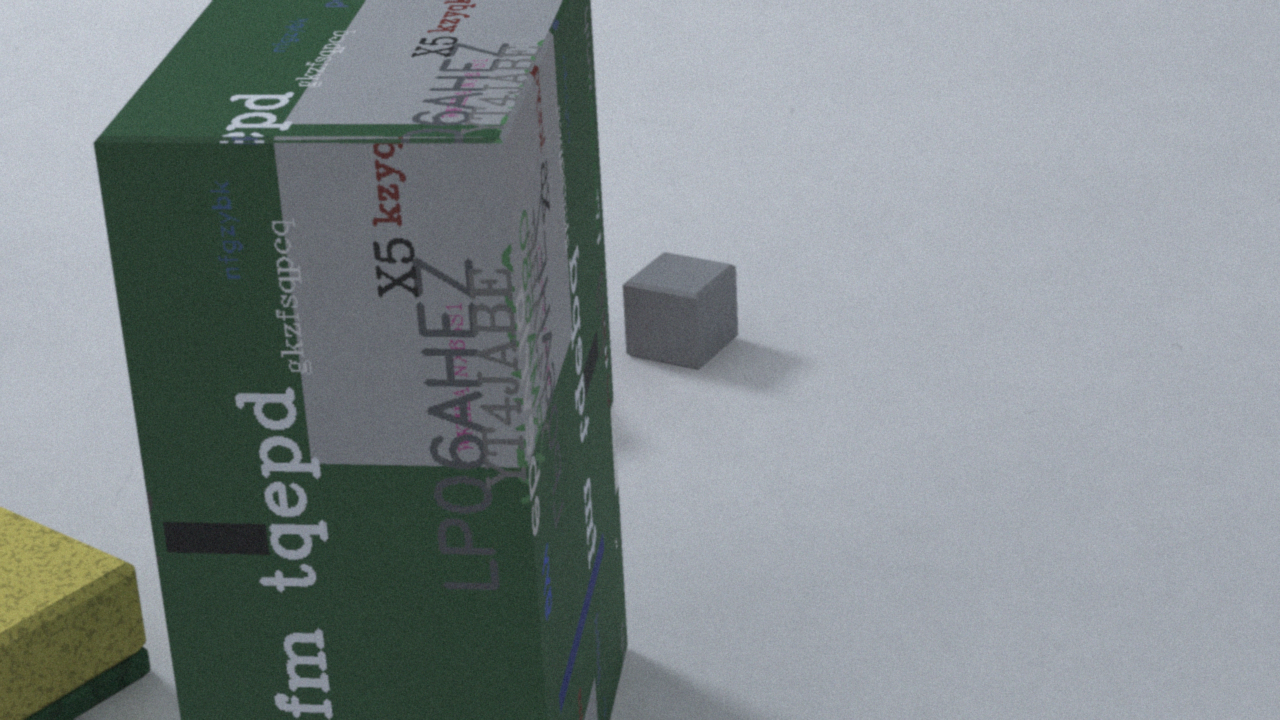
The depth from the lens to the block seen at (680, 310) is 66.4 centimetres.
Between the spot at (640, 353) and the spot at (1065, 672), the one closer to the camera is the spot at (1065, 672).
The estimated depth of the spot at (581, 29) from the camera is 47.8 centimetres.
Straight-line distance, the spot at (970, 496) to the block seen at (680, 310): 10.0 centimetres.
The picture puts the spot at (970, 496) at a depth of 60.5 centimetres.
